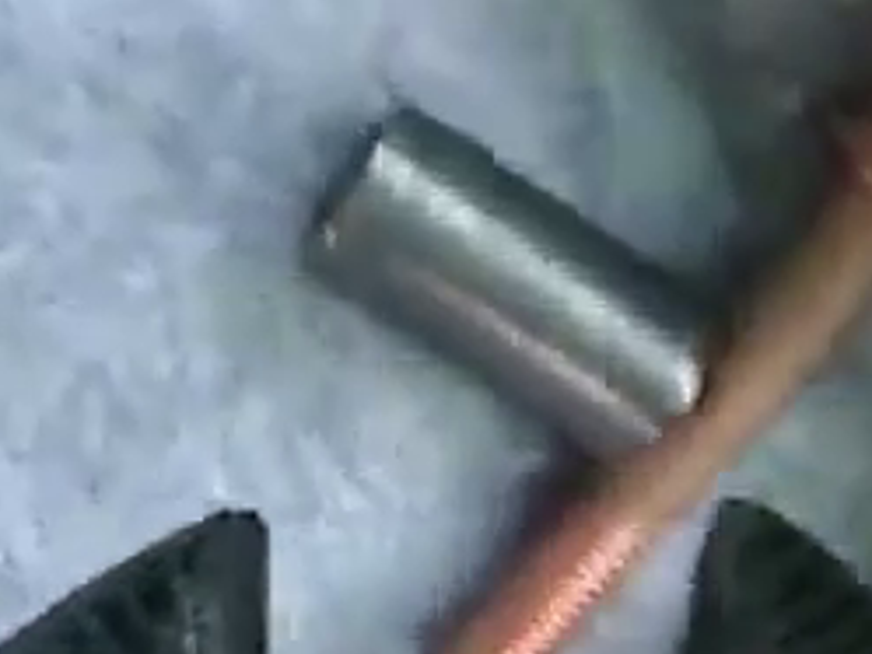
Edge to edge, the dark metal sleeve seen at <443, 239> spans 0.02 m.
